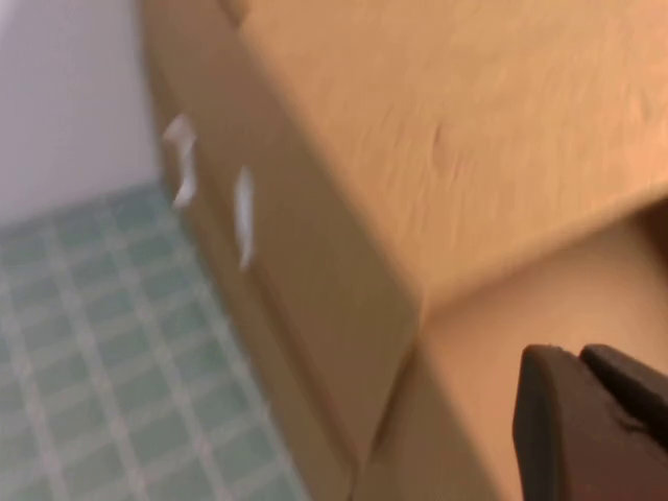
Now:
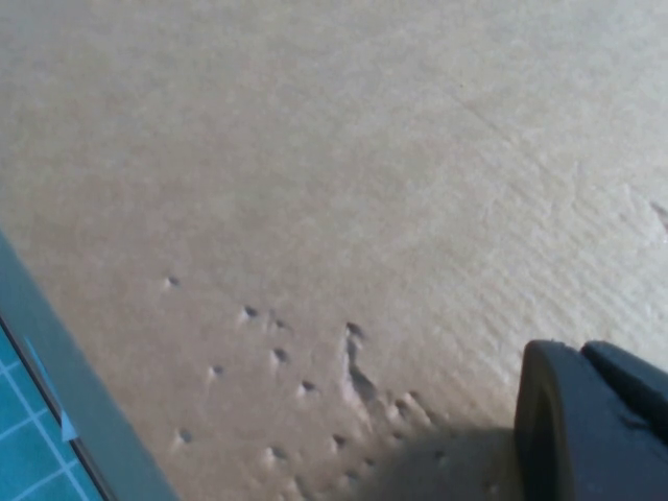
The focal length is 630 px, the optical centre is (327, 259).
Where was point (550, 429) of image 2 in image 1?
on the gripper
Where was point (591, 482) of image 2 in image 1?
on the gripper
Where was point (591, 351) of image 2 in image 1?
on the gripper
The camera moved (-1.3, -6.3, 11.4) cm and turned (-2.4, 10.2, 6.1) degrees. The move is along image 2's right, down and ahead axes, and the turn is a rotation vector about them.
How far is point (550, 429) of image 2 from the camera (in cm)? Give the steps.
Match in image 1: it moves with the camera, so can't triangulate
Depth ≈ 9.6 cm
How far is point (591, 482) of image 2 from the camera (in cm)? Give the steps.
Match in image 1: it moves with the camera, so can't triangulate
Depth ≈ 7.3 cm
